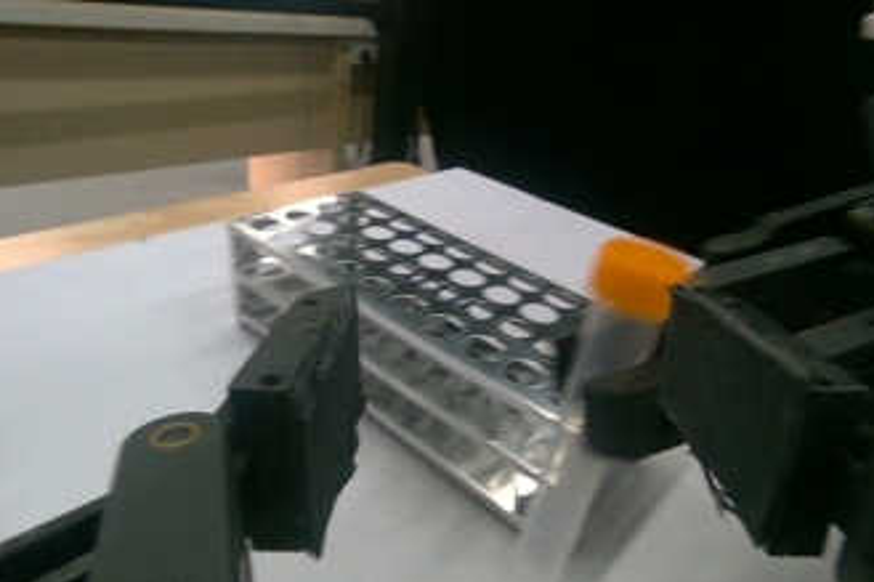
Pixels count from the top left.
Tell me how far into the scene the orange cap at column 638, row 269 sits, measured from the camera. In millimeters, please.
121
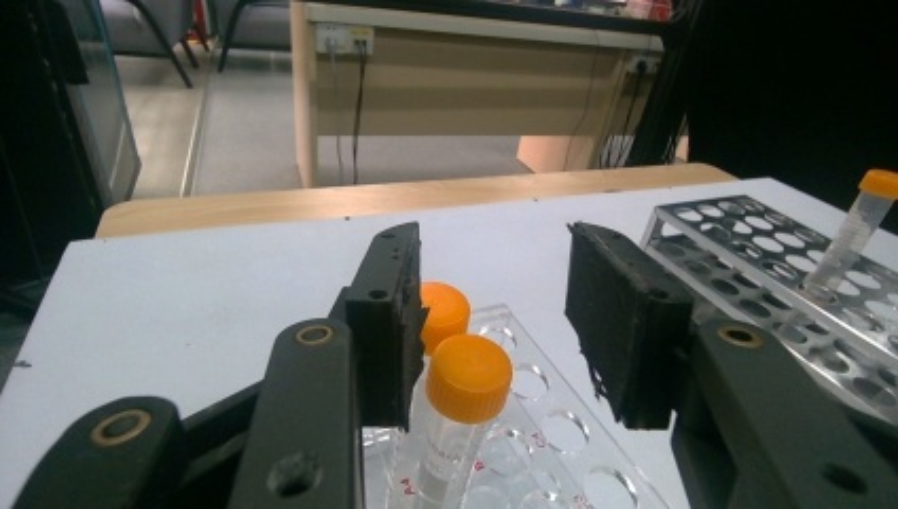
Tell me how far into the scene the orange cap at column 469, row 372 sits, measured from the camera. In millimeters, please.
112
